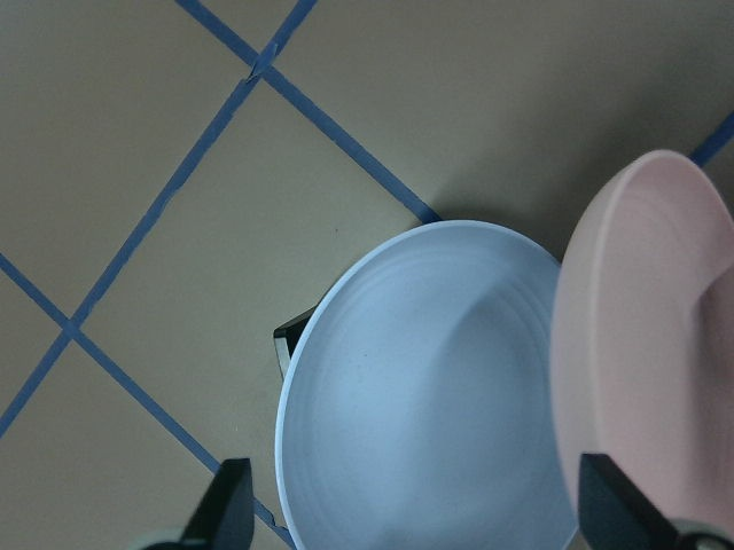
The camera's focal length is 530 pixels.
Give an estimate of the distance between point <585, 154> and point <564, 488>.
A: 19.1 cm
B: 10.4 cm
A: 19.1 cm
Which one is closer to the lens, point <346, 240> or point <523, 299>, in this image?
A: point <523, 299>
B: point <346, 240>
A: point <523, 299>
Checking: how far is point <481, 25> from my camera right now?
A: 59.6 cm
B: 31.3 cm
B: 31.3 cm
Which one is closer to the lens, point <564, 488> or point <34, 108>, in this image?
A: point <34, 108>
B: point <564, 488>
B: point <564, 488>
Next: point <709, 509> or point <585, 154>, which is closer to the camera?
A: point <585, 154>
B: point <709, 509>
B: point <709, 509>
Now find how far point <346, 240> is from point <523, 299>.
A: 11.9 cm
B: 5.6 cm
A: 11.9 cm
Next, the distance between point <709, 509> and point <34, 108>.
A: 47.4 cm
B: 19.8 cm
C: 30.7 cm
A: 47.4 cm
